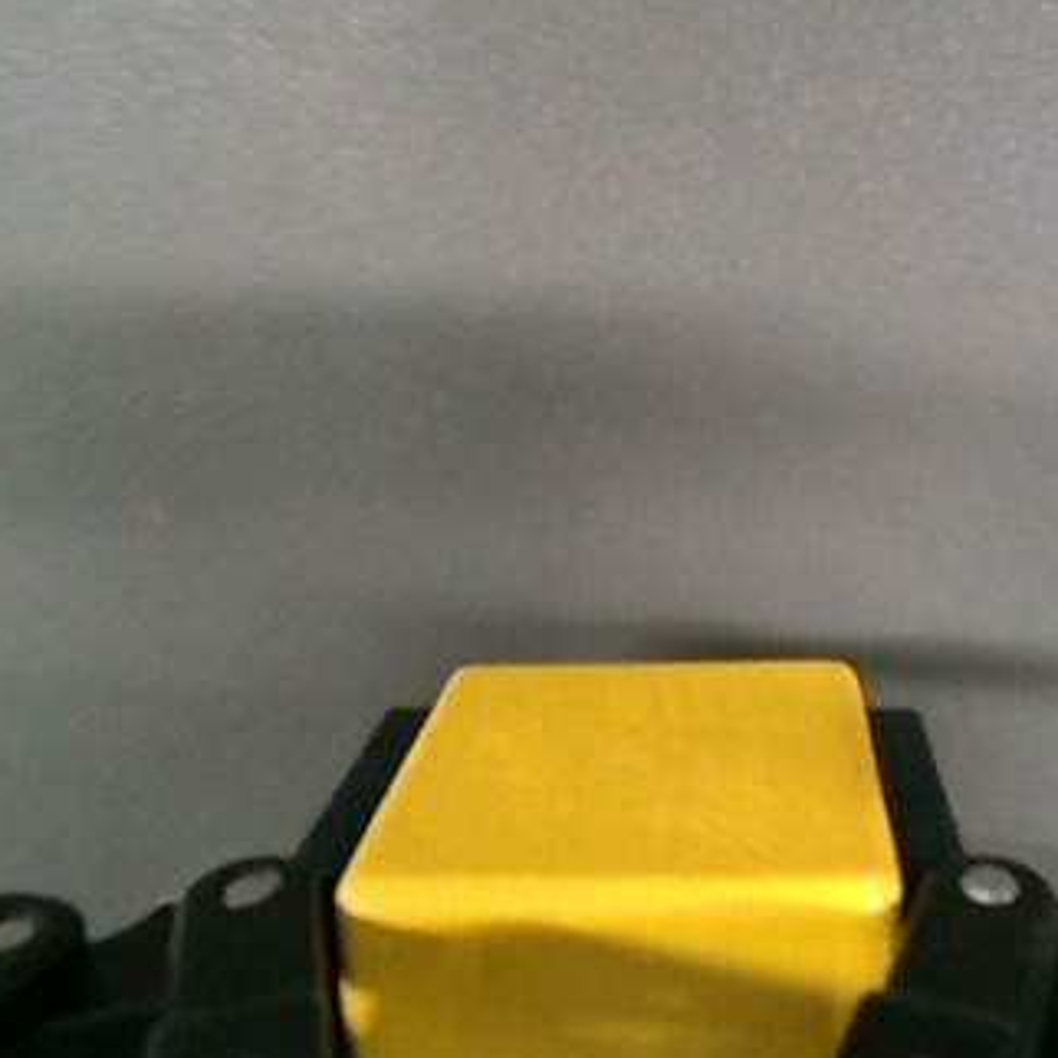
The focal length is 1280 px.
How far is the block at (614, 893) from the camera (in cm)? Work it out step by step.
Actual size ≈ 4.8 cm
Edge pixels: (336, 893), (901, 893)
Size in the image = 901 - 336 = 565 px
Depth = focal length × actual size / size in the image = 1280 × 4.8 / 565 = 10.9 cm
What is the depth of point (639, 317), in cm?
18.0
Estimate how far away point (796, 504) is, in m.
0.183
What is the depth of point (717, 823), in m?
0.116
